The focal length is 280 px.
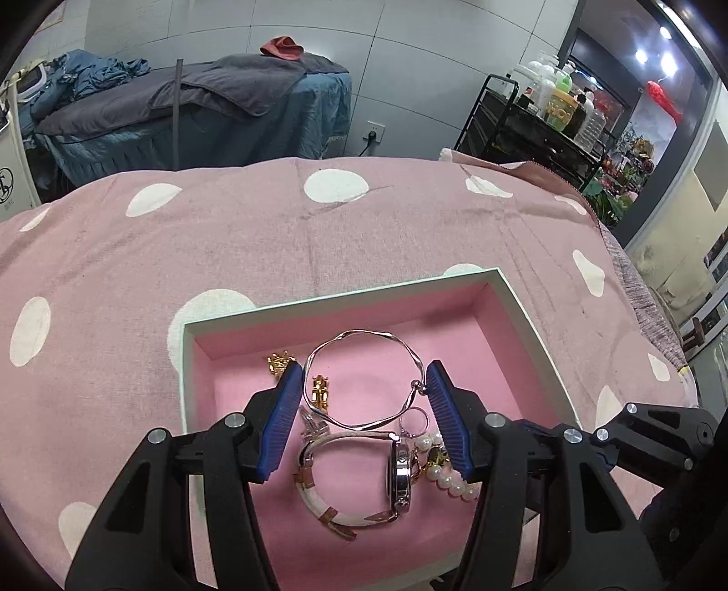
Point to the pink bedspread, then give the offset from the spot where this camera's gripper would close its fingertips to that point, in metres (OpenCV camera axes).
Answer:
[228, 236], offset (-0.113, -0.083, 0.082)

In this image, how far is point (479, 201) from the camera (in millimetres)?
298

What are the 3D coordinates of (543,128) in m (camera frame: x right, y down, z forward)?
(0.497, -0.453, 0.550)

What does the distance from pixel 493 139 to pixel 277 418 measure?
2.704 feet

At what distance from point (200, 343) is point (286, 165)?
0.801 feet

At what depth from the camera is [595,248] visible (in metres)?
0.308

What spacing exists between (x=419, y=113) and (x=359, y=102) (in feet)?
0.890

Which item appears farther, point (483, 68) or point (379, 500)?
point (483, 68)

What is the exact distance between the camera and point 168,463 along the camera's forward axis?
0.174 ft

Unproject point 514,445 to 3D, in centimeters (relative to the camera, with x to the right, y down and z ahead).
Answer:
(4.3, 4.3, 6.2)

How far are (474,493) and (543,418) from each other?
0.066 m

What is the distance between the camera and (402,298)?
16.8 cm

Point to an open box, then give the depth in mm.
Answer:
[345,297], 148 mm

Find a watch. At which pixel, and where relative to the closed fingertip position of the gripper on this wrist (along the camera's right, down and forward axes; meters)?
(400, 473), offset (0.017, 0.046, -0.024)

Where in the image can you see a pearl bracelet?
[447,485]

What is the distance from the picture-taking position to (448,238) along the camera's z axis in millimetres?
256

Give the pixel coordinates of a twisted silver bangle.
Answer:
(373, 335)

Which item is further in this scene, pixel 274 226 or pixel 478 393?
pixel 274 226

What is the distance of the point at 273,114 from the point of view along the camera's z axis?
0.555 metres

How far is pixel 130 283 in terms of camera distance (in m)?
0.164

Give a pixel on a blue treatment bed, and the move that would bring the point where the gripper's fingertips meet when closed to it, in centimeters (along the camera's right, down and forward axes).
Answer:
(205,104), offset (-36.6, -47.3, 32.9)

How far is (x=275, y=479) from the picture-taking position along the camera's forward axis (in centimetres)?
12.4

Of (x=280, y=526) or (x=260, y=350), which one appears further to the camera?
(x=260, y=350)
